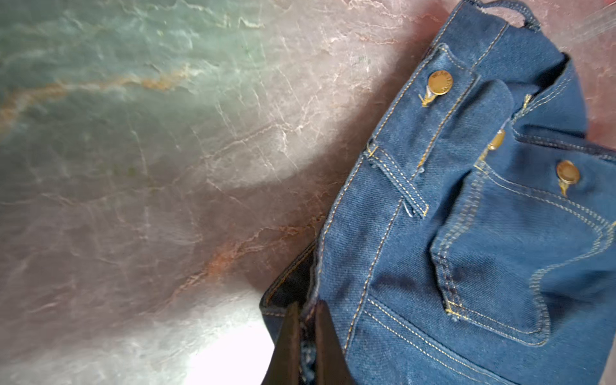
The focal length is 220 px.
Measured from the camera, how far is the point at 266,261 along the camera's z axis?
13.4cm

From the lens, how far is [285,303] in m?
0.125

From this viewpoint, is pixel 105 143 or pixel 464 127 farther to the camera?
pixel 464 127

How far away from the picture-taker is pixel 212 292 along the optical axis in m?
0.122

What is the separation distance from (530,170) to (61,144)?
12.22 inches

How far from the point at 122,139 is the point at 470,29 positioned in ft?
0.802

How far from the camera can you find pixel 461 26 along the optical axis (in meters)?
0.166

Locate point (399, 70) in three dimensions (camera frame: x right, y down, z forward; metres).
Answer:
(0.082, -0.097, 0.187)

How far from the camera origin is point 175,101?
0.399 feet

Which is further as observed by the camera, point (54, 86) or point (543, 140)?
point (543, 140)

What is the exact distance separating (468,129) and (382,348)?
0.479 ft

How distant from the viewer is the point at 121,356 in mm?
105

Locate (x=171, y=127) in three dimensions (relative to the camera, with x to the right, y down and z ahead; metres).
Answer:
(-0.075, -0.033, 0.120)

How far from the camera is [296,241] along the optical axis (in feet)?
0.465

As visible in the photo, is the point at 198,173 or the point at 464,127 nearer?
the point at 198,173

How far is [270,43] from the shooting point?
0.145 m

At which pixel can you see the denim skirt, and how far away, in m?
(467,233), 0.151 m
